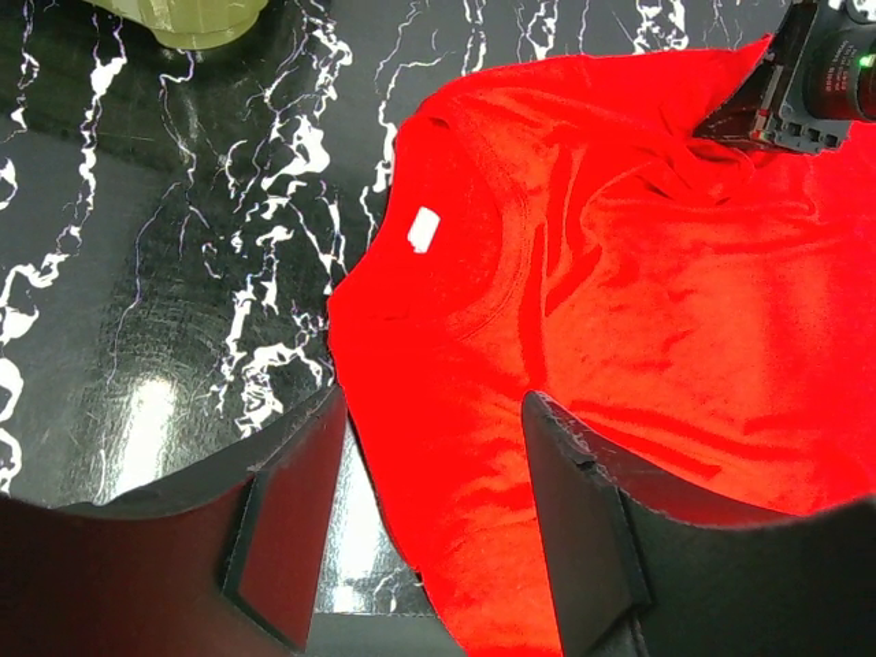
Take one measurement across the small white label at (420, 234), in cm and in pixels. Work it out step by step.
Real span ≈ 3.1 cm
Edges: (414, 250), (430, 211)
Apparent span = √((430 − 414)² + (250 − 211)²) = 42 px
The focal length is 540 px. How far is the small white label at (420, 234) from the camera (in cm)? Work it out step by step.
Distance from the camera = focal length × real span / apparent span = 540 × 3.1 / 42 = 39.9 cm
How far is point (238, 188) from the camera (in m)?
0.338
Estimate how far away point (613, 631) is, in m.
0.076
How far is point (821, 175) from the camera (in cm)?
51.1
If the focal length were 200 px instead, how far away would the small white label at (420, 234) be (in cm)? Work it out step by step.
Distance from the camera = focal length × real span / apparent span = 200 × 3.1 / 42 = 14.8 cm
